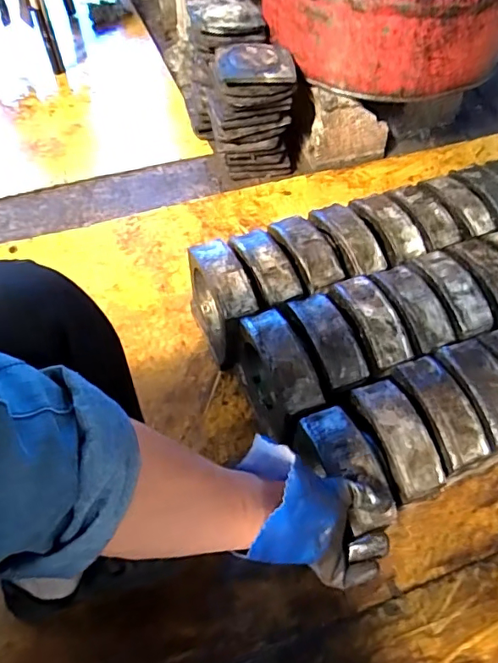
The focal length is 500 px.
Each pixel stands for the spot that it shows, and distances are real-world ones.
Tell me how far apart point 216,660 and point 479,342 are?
578mm

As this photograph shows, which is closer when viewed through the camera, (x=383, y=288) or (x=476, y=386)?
(x=476, y=386)

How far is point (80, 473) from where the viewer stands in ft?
1.00

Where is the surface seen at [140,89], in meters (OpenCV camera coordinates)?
(-0.298, -0.664, 1.365)

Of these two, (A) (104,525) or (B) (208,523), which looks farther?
(B) (208,523)

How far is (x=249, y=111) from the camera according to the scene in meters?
1.04

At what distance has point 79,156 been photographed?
4.053 feet

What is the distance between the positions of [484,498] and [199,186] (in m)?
0.88

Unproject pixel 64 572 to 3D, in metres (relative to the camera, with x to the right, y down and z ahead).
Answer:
(-0.119, 0.156, 0.320)

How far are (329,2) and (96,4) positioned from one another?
94.4 cm

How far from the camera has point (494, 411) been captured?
2.223 feet

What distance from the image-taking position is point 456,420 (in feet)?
2.17

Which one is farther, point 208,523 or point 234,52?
point 234,52

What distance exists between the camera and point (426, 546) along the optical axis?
2.446 ft

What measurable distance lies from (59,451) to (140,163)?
41.36 inches

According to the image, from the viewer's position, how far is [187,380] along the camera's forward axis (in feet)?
2.94

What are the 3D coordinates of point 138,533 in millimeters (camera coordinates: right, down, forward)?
(-82, 150, 367)

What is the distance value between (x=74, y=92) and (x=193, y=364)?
950 millimetres

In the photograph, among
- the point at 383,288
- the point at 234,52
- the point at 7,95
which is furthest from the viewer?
the point at 7,95

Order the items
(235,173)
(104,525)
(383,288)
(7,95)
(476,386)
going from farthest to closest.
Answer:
(7,95), (235,173), (383,288), (476,386), (104,525)

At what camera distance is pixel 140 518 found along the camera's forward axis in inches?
14.36

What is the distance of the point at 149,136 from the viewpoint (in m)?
1.26

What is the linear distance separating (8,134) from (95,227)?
0.41 m
